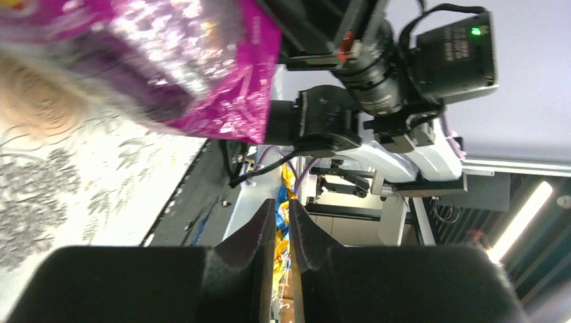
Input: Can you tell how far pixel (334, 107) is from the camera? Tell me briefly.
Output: The z-distance from the camera to pixel (334, 107) is 35.6 cm.
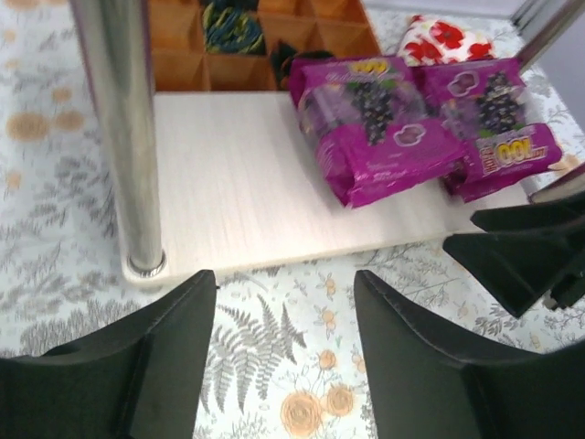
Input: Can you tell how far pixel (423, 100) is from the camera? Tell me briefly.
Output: The z-distance from the camera to pixel (423, 100) is 43.6 cm.
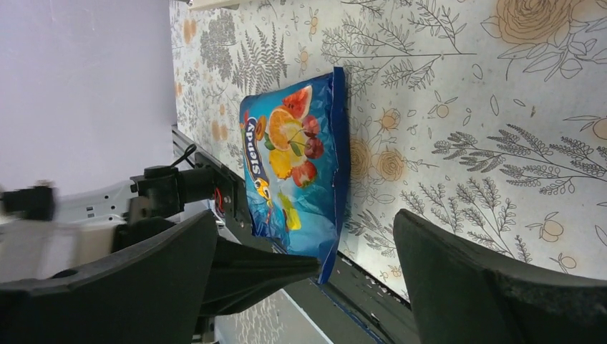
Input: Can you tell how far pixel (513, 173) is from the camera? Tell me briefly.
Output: The z-distance from the camera to pixel (513, 173) is 19.0 cm.
